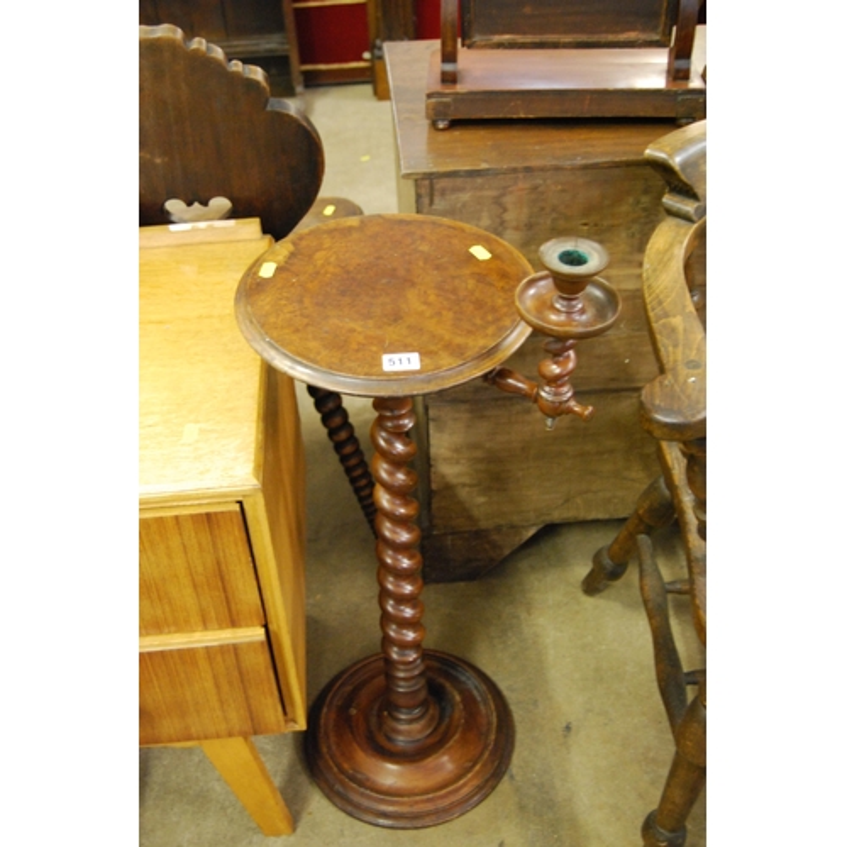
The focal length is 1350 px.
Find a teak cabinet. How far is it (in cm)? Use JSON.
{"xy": [215, 515], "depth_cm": 142.2}
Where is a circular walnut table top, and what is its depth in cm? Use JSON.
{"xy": [385, 304], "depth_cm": 147.6}
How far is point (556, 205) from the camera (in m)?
1.740
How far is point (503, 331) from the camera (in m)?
1.436
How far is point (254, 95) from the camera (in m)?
1.689
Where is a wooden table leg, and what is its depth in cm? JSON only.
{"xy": [405, 690], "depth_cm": 178.5}
